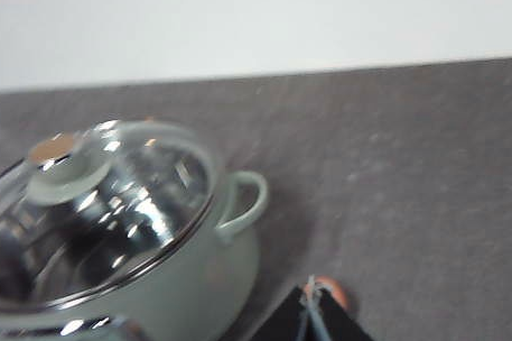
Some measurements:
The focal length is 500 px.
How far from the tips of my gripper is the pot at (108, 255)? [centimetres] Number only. 44.0
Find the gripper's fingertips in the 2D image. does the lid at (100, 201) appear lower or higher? higher
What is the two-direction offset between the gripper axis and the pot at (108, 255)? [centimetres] 21.1 left and 16.8 down
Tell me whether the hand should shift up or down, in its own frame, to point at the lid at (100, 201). down
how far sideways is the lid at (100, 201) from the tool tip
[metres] 0.209 left
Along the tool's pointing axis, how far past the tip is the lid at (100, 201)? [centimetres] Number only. 34.8
